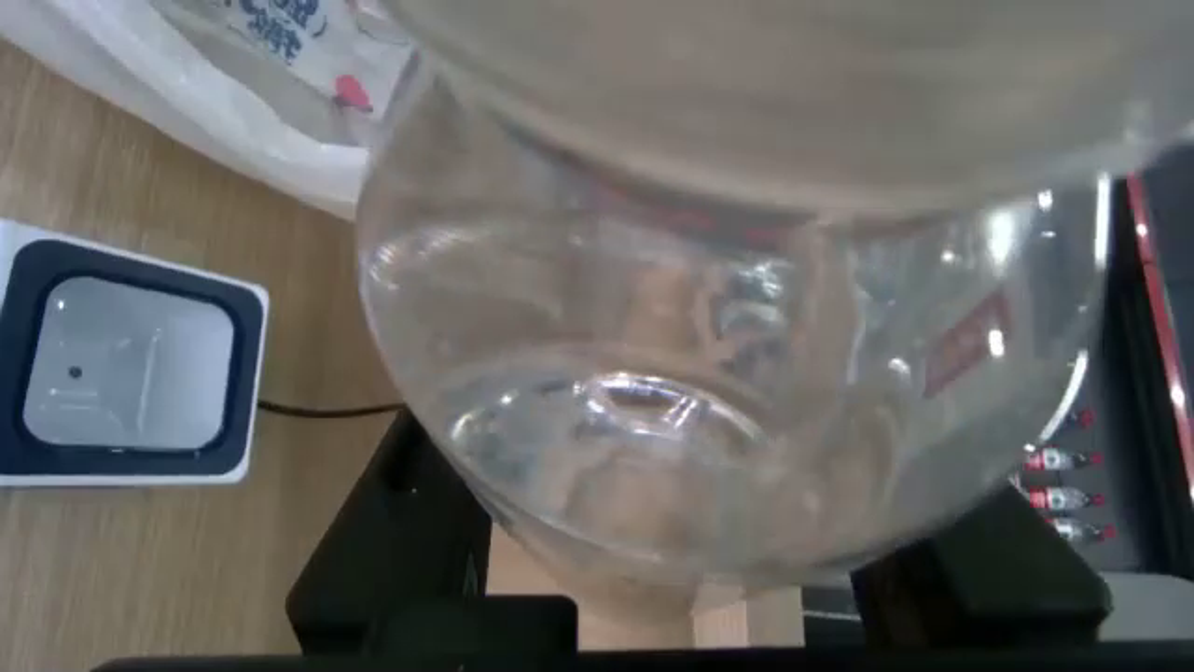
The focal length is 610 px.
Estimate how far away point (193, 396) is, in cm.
31.3
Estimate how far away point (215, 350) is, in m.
0.33
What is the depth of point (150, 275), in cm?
29.8
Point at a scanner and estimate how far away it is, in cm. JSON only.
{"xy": [131, 383], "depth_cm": 28.8}
